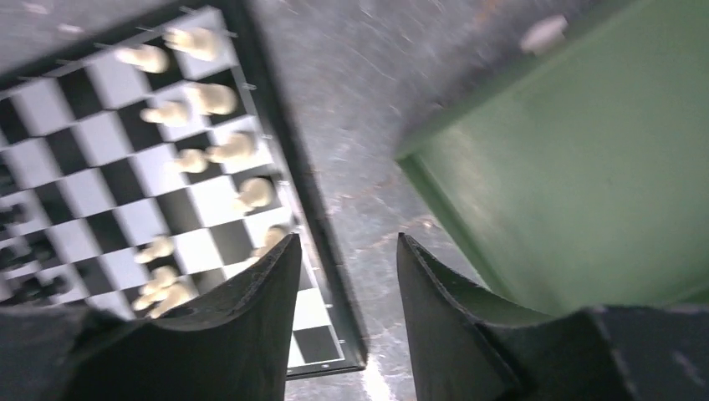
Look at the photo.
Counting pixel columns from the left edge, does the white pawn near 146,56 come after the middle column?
No.
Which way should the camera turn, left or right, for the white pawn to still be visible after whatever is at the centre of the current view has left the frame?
Left.
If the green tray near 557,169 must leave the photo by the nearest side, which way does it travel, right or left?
Right.
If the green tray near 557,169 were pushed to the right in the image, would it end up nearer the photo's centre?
No.
